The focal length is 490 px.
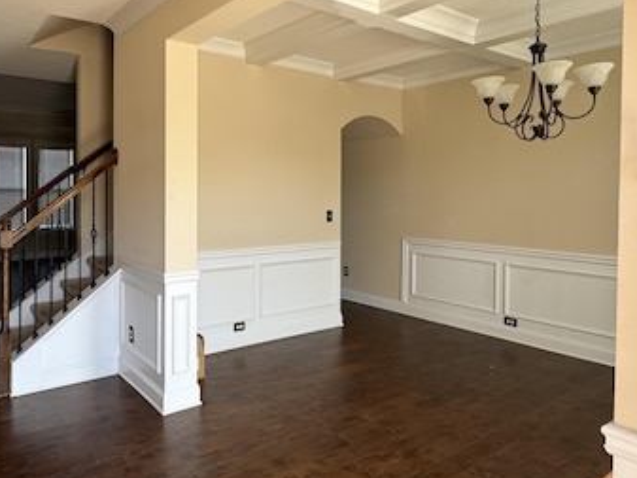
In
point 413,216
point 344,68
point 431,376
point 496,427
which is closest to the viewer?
point 496,427

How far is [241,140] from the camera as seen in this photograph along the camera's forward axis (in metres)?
4.42

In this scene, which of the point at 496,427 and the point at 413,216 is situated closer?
the point at 496,427

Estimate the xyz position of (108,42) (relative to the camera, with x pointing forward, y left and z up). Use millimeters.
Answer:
(4219, 1971, 1840)

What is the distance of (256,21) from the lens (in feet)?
11.6

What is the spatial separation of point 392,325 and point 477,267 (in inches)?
41.8

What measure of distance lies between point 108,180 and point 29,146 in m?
5.79

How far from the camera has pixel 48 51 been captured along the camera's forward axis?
409 centimetres

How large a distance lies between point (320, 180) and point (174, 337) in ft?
8.17

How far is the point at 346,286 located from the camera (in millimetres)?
6698

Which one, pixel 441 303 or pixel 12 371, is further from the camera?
pixel 441 303

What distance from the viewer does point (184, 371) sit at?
320 cm

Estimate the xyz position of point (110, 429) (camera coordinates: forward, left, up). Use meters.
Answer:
(2.88, 1.26, -1.13)

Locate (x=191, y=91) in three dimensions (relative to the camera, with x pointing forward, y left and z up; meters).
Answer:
(3.03, 0.84, 0.96)

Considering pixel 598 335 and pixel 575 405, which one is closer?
pixel 575 405

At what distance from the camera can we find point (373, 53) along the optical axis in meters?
4.47

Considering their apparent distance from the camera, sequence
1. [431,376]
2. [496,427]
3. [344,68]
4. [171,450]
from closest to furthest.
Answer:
[171,450] → [496,427] → [431,376] → [344,68]

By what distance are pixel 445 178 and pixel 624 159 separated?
14.5 feet

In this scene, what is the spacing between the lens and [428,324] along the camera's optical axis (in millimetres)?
5658

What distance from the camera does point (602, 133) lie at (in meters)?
4.44

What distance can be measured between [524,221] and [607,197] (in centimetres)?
72

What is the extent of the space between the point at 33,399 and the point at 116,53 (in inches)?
102

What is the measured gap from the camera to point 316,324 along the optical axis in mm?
5199
